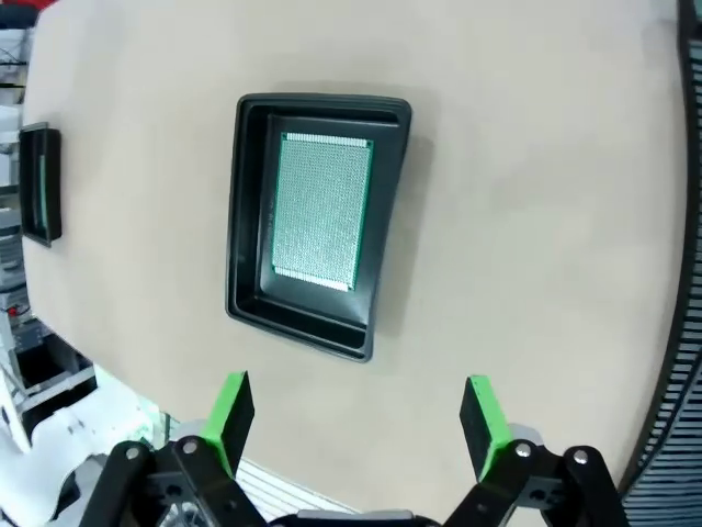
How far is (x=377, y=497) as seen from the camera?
1.172ft

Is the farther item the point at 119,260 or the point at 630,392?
the point at 119,260

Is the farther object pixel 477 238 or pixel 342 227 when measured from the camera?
pixel 342 227

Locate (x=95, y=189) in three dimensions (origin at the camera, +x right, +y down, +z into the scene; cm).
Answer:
(-33.0, -10.8, 42.3)

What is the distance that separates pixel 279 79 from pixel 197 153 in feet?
0.36

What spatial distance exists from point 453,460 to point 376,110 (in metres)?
0.29

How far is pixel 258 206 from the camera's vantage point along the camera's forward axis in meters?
0.33

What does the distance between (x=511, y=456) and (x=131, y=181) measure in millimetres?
449

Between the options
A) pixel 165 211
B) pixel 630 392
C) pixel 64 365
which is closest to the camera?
pixel 630 392

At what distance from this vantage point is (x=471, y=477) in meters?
0.31

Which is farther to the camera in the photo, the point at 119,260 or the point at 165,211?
the point at 119,260

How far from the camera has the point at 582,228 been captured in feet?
0.78

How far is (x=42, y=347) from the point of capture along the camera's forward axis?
2030 millimetres

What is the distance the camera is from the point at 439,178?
0.27m

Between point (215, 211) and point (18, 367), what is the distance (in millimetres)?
2594

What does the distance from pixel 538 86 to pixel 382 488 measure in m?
0.38

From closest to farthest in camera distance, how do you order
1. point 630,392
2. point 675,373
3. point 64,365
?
1. point 675,373
2. point 630,392
3. point 64,365

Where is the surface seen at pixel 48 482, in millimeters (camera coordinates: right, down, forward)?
(-528, 364, 462)

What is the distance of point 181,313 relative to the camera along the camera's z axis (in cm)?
40.2

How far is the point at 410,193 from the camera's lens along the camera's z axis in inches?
10.98

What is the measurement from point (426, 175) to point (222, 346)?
264 mm

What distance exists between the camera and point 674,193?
20.2cm

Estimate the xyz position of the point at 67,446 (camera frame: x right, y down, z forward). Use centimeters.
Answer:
(-53.0, 32.3, 54.3)
